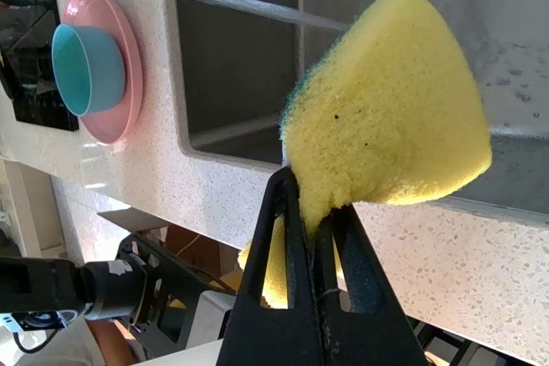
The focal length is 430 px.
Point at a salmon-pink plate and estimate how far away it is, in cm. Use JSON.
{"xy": [91, 10], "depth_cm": 53.5}
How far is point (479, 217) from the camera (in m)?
0.28
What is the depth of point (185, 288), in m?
0.61
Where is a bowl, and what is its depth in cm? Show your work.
Position in the image: (87, 62)
Opposite edges: (80, 25), (97, 112)
Apparent size = sqrt((97 - 80)^2 + (112 - 25)^2) = 89 px
Real size: about 10.2 cm
Depth = focal length * real size / apparent size = 430 * 10.2 / 89 = 49.3 cm
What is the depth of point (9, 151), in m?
1.04
